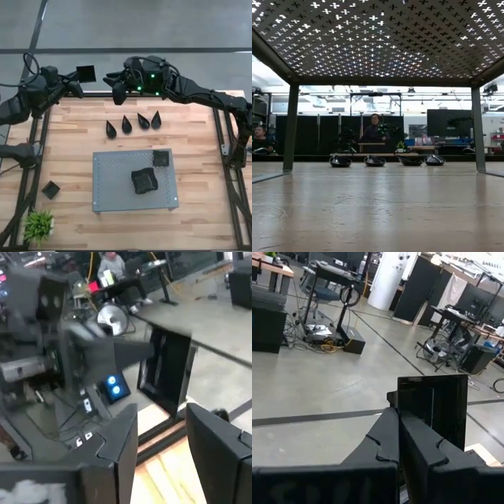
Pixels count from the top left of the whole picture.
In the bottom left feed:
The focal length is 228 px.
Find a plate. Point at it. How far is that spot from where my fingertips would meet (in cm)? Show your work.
Where the fingertips would meet: at (167, 415), depth ≈ 10.9 cm
Plate: at (166, 374), depth ≈ 19.2 cm
Ahead = object depth - fingertip depth = 19.2 - 10.9 = 8.3 cm
Right of the fingertips ≈ 0.8 cm
Down from the fingertips ≈ -2.0 cm
Straight-line distance = √(ahead² + right² + down²) = √(8.3² + 0.8² + (-2.0)²) = 8.6 cm
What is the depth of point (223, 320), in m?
3.333
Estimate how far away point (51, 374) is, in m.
0.190
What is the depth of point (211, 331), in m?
3.142
